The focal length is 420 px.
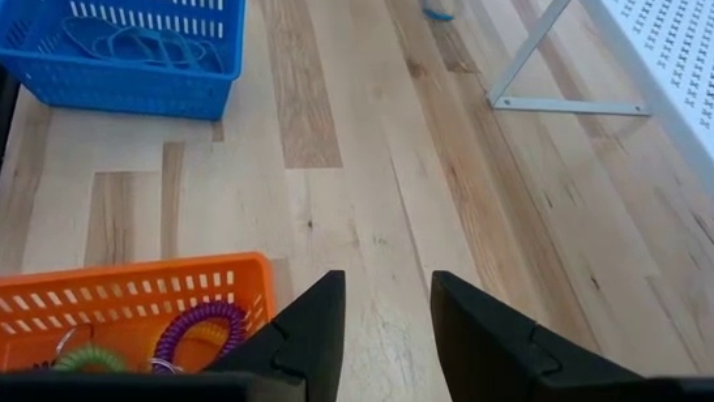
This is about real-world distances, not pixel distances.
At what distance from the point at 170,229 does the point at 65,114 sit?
0.123 meters

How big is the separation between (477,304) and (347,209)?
242mm

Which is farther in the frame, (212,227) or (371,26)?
(371,26)

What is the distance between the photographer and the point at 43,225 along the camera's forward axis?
0.855 feet

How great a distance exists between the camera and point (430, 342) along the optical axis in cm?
28.3

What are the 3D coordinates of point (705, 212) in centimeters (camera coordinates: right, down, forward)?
(34.4, 1.1, 42.2)

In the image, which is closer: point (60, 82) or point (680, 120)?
point (680, 120)

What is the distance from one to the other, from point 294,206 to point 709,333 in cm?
35.0

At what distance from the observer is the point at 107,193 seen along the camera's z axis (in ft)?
0.923

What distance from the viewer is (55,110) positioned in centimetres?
30.4

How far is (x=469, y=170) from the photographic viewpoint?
37.4 cm

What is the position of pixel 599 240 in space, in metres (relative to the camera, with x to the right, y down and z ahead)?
(0.210, 0.035, 0.368)

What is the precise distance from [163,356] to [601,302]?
317 millimetres

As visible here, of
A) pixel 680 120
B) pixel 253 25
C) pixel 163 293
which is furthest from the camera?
pixel 253 25

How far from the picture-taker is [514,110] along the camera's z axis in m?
0.433

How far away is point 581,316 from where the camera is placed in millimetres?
323

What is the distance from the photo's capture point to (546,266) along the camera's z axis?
0.340 m

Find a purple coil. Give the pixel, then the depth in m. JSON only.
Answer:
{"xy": [199, 324], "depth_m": 0.239}
